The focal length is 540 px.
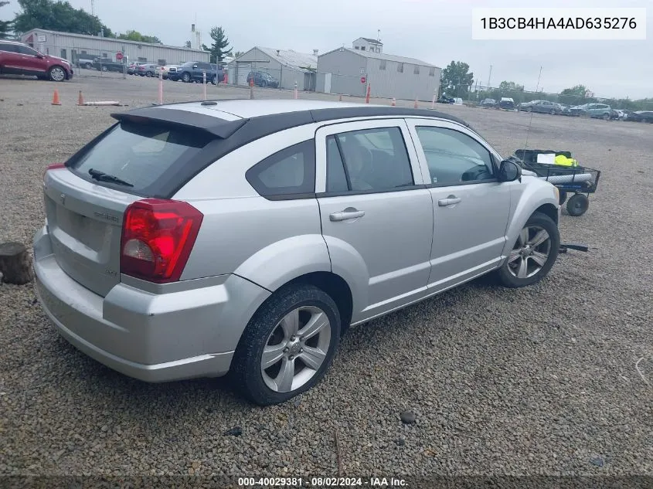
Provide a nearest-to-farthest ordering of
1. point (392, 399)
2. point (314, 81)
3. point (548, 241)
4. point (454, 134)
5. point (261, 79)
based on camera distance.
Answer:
1. point (392, 399)
2. point (454, 134)
3. point (548, 241)
4. point (261, 79)
5. point (314, 81)

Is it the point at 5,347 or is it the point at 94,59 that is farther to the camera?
the point at 94,59

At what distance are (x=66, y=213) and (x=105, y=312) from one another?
72 centimetres

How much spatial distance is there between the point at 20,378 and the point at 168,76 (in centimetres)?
4232

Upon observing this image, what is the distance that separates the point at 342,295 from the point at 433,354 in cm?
96

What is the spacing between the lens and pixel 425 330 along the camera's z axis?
4.26 metres

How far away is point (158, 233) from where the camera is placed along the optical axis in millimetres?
2514

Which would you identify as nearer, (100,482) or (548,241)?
(100,482)

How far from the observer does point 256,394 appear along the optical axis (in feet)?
9.89

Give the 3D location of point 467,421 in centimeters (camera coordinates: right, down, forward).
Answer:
(83, 104, 316)

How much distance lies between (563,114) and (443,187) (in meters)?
47.3

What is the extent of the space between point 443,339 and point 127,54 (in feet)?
210

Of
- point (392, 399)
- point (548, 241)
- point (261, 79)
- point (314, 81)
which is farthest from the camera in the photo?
point (314, 81)

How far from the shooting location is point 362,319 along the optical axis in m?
3.57

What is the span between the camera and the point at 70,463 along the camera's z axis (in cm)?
259

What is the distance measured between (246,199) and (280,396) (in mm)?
1189

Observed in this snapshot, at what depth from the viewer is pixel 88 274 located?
2844mm

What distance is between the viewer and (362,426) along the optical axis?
3055 millimetres

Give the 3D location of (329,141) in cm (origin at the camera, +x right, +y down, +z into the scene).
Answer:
(2, -64, 332)

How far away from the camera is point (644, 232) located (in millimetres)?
7664

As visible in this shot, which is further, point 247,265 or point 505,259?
point 505,259

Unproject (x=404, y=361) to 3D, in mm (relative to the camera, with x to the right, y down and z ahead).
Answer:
(549, 827, 3775)

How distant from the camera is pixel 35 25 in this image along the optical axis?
79375 mm
